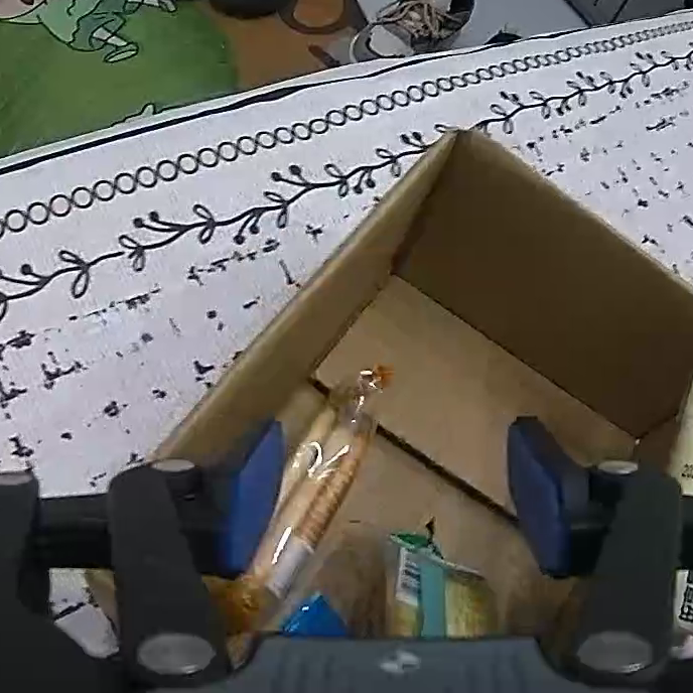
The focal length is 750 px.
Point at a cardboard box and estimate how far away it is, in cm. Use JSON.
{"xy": [502, 303], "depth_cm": 31.9}
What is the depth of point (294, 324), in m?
0.218
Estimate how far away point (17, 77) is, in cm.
88.4
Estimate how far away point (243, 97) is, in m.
0.382
